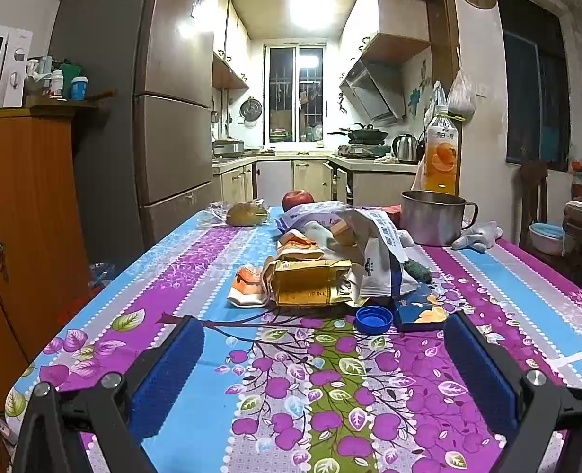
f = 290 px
1. Say the depth of the orange-white wrapper at (246, 287). In inches, please. No need to be exact. Leave out the unit.
14
2. Is it the point at (344, 449) or the blue bottle cap at (373, 319) that's closer to the camera?
point at (344, 449)
3. Need depth of the white-and-blue bag at (382, 257) from the camera. In inches, please. No need to be exact. Leave out the unit.
12
